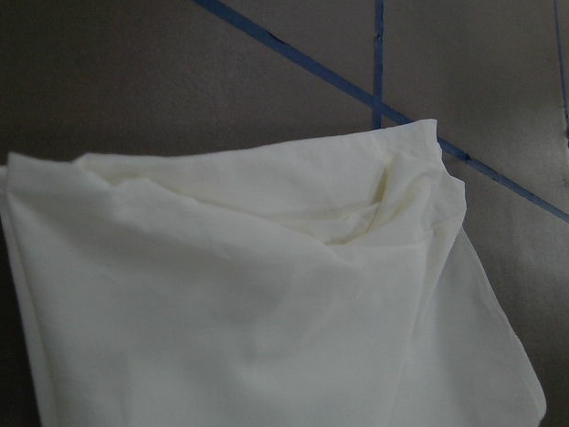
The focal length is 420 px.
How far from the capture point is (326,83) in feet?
0.954

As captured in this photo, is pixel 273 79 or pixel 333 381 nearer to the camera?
pixel 333 381

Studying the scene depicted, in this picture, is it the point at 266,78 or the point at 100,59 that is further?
the point at 266,78

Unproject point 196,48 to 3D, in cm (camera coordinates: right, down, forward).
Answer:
(-4.7, -8.9, 23.0)

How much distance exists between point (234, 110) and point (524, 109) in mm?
415

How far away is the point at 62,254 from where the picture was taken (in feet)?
0.514

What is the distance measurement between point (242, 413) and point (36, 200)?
123 millimetres

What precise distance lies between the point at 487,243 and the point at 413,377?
0.165 metres

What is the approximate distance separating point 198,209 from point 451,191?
21.5cm

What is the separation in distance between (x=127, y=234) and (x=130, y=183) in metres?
0.019

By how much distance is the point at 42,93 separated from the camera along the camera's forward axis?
0.585 ft

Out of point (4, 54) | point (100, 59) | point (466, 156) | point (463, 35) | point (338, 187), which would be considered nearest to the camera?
point (4, 54)

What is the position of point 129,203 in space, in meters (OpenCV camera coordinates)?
(-0.059, -0.004, 0.163)

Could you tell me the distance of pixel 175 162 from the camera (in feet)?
0.618

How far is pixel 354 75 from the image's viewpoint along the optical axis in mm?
312

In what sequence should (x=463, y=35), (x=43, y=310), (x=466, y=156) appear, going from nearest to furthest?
(x=43, y=310)
(x=466, y=156)
(x=463, y=35)

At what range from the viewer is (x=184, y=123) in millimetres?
216

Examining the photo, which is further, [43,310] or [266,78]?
[266,78]

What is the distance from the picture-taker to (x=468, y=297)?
0.348 meters

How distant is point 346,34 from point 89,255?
0.244 meters

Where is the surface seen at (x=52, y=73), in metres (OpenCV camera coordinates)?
(-0.099, -0.060, 0.182)

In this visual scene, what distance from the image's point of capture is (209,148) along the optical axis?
0.732ft

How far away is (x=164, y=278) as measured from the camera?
0.174 m
